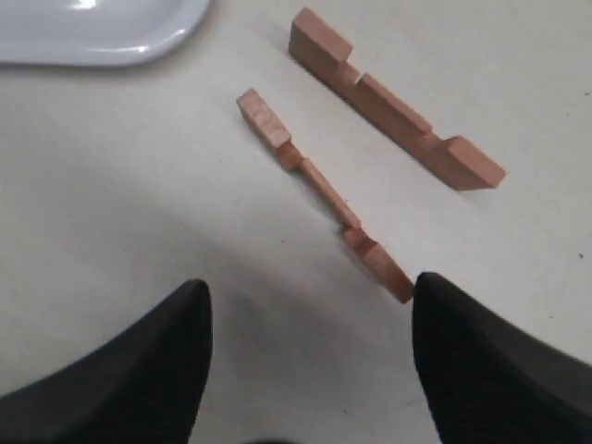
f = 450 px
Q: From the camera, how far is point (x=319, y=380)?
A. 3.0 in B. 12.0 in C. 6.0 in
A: C.
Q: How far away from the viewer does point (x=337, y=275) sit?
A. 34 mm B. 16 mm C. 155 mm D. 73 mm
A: C.
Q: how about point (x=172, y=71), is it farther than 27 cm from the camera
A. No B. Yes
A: A.
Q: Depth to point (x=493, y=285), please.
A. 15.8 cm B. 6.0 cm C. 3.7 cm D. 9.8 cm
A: A.
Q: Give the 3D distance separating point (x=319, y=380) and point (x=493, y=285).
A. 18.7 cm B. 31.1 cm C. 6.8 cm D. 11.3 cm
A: C.
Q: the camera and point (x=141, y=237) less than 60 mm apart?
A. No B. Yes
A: A.
